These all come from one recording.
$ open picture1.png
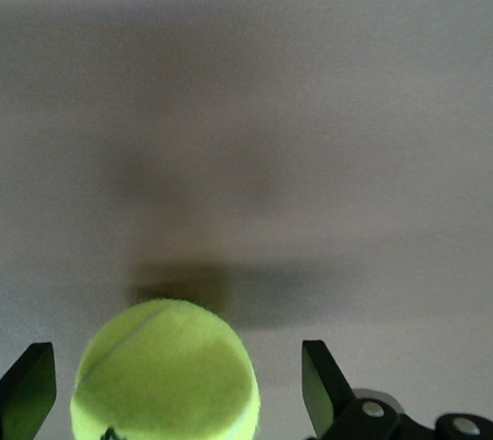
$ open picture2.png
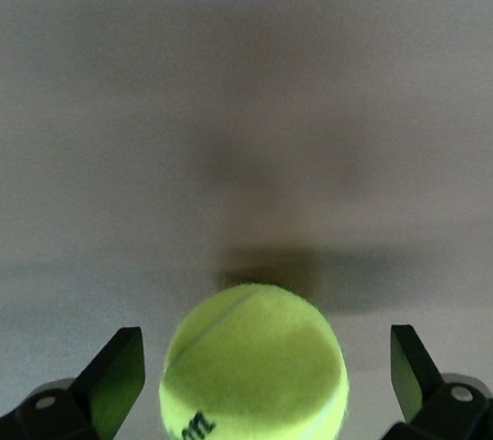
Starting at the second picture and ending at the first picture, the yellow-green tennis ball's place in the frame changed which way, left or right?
left
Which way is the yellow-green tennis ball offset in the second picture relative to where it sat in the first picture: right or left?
right
